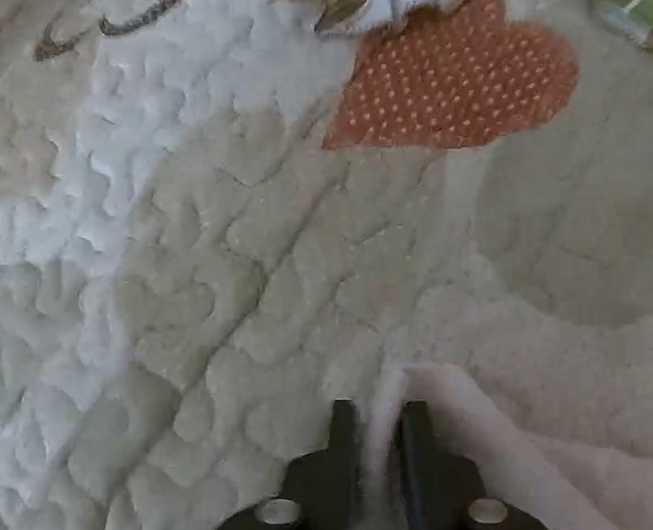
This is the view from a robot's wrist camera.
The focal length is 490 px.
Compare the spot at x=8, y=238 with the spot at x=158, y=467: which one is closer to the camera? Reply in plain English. The nearer one is the spot at x=158, y=467.
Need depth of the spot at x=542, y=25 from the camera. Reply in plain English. 16.0 centimetres or so.
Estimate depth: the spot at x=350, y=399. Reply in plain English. Depth: 13.4 centimetres.
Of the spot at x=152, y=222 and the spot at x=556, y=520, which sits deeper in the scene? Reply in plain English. I think the spot at x=152, y=222.
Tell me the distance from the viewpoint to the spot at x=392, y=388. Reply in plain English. About 13.2 centimetres from the camera.
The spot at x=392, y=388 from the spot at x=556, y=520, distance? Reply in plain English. Roughly 5.8 centimetres in a straight line.
